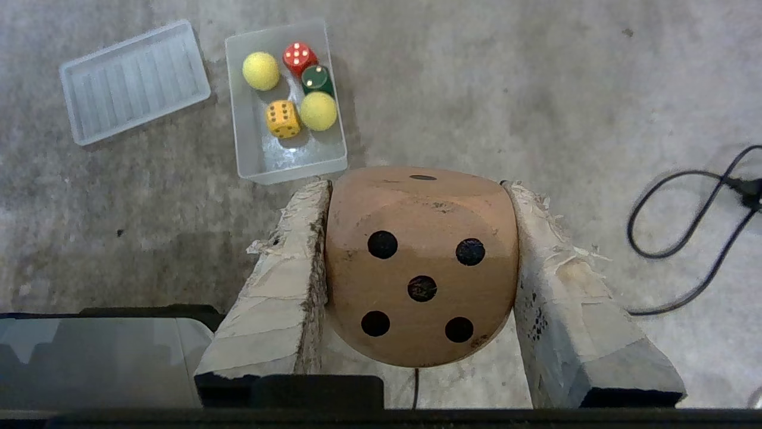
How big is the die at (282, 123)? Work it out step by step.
Real span ~ 6.3 cm
Edges: (276, 101), (287, 137)
Apparent span = sqrt((287 - 276)**2 + (137 - 101)**2) = 38 px
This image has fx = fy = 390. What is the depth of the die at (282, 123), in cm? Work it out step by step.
Distance from the camera = focal length * real span / apparent span = 390 * 6.3 / 38 = 64.7 cm
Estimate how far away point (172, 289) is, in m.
0.66
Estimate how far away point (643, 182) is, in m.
0.64
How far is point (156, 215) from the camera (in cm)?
68.7
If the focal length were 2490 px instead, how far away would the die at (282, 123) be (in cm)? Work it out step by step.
Distance from the camera = focal length * real span / apparent span = 2490 * 6.3 / 38 = 412.8 cm
